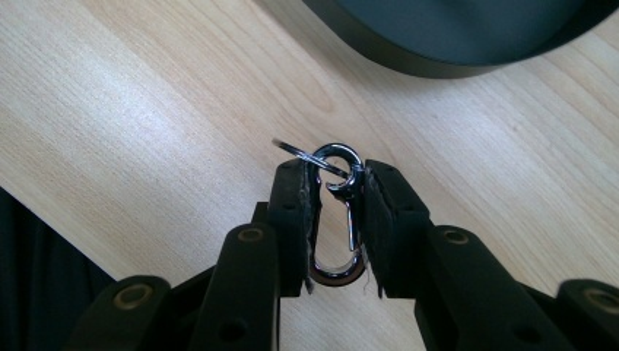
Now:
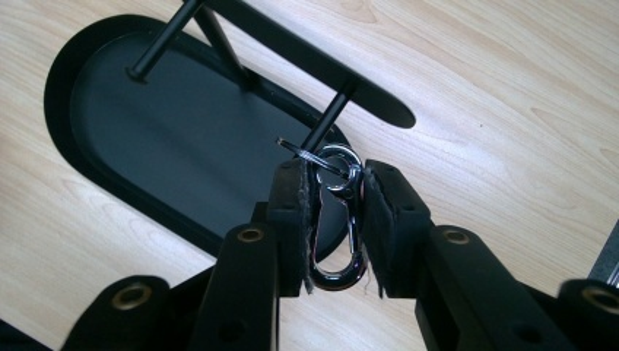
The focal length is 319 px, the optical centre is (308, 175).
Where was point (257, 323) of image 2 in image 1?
on the gripper
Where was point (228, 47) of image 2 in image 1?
out of view
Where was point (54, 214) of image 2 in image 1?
out of view
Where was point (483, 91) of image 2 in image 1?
out of view
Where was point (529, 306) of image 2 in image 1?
on the gripper
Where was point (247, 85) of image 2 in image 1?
out of view
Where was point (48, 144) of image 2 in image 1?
out of view
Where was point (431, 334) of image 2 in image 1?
on the gripper
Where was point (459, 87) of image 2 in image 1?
out of view
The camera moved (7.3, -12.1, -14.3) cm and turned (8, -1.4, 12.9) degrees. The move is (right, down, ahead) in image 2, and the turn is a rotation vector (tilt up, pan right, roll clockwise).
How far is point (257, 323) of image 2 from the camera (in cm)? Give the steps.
Same point in image 1: it moves with the camera, so can't triangulate
Estimated depth: about 4.9 cm
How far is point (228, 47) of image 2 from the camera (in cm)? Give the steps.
Same point in image 1: out of view, so can't triangulate
Estimated depth: about 21.8 cm
